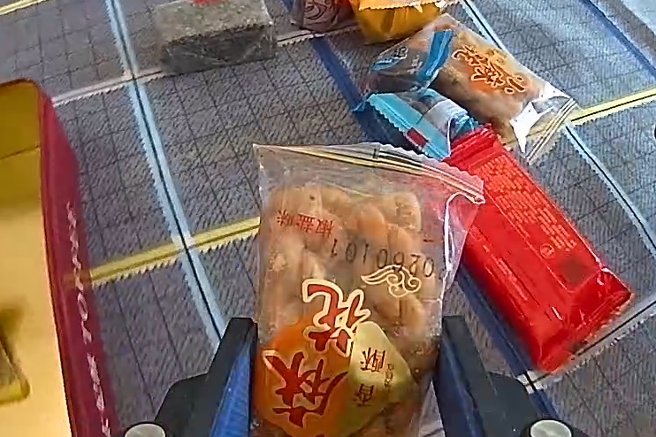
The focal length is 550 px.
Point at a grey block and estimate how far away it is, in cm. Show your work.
Pixel: (217, 29)
Edge pixels: (158, 40), (271, 19)
Apparent span = sqrt((271 - 158)^2 + (40 - 19)^2) = 115 px
Real span: about 5.9 cm
Distance from the camera = focal length * real span / apparent span = 550 * 5.9 / 115 = 28.2 cm
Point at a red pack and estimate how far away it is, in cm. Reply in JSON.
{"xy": [530, 261], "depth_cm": 22.3}
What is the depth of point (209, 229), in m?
0.231
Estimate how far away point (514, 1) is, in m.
0.342
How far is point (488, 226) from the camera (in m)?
0.230
